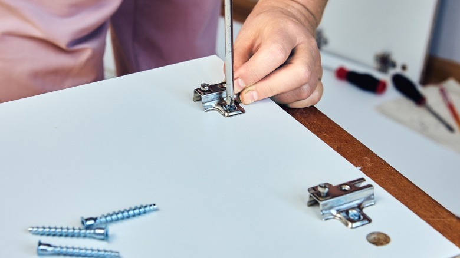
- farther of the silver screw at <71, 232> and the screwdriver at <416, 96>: The screwdriver.
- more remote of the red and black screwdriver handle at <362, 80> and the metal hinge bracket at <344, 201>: The red and black screwdriver handle.
